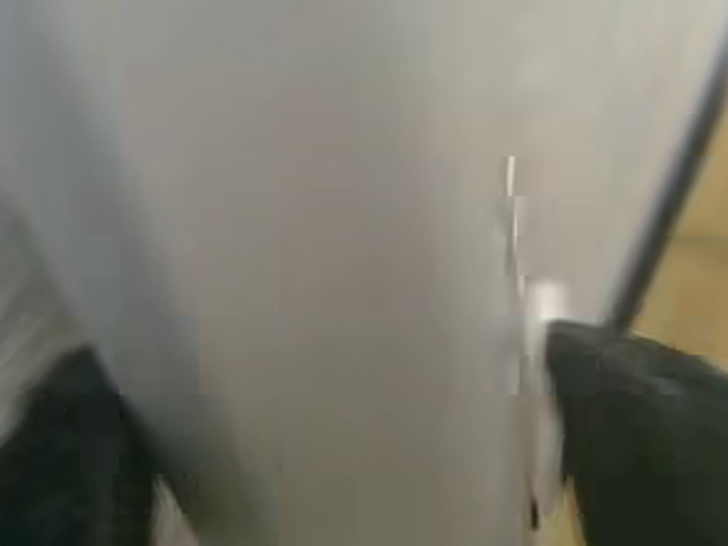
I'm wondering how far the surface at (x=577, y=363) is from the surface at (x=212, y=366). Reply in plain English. I get 1.2 inches.
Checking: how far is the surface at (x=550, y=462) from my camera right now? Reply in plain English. It's 3.6 inches away.
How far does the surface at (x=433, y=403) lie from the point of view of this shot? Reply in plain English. 3.2 inches, roughly.
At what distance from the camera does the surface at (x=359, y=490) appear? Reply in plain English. The depth is 3.3 inches.
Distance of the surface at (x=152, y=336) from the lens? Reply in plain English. Somewhere near 3.0 inches.
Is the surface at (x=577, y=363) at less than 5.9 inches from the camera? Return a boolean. True
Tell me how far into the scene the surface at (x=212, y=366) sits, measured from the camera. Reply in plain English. Roughly 3.0 inches from the viewpoint.
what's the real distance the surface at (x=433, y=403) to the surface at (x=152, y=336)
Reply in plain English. That's roughly 0.9 inches.
